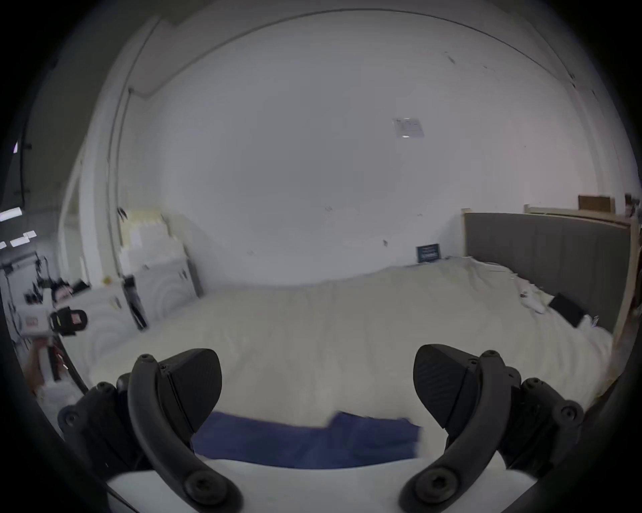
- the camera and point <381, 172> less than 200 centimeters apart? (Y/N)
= Y
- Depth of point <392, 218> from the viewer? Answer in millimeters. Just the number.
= 1217
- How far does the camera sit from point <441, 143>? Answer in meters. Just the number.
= 1.049
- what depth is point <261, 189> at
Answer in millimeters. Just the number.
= 1291
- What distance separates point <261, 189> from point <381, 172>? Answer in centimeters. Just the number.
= 85.3
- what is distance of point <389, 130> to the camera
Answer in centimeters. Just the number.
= 108.9
